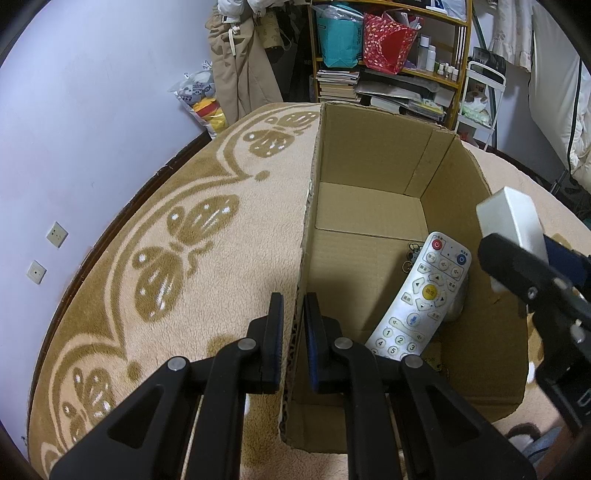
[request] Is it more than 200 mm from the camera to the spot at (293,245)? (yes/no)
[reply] Yes
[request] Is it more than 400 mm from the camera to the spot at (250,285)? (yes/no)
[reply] No
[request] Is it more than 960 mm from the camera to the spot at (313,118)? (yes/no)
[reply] No
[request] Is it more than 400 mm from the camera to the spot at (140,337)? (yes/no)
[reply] No
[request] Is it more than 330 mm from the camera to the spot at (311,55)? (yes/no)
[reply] Yes
